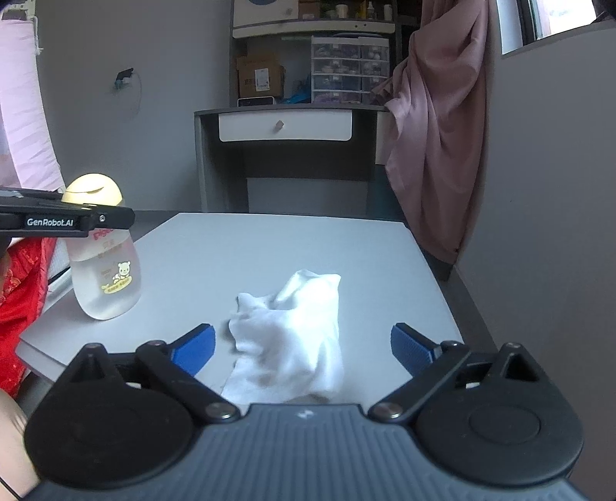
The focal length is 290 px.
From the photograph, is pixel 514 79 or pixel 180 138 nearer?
pixel 514 79

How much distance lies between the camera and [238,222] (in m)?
0.45

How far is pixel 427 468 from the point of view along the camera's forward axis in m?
0.04

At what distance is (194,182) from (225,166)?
520mm

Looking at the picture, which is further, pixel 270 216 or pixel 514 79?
pixel 514 79

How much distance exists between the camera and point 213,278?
29.8cm

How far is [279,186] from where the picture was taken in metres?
1.70

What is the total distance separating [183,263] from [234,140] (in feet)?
3.08

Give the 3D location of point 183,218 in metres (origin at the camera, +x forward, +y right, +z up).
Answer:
(0.479, -0.223, 0.074)

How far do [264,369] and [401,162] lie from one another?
994 mm

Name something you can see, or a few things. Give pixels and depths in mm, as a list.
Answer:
- cloth (292, 335): 174 mm
- table (270, 246): 372 mm
- pink curtain (435, 134): 897 mm
- grey desk (284, 127): 1046 mm

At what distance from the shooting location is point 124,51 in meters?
1.32

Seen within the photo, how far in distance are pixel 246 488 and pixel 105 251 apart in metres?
0.24

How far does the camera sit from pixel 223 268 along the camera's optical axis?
1.048ft

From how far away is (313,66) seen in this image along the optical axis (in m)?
1.15

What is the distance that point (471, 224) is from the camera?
3.180 feet

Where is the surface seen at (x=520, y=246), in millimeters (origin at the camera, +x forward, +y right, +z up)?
(638, 596, 37)
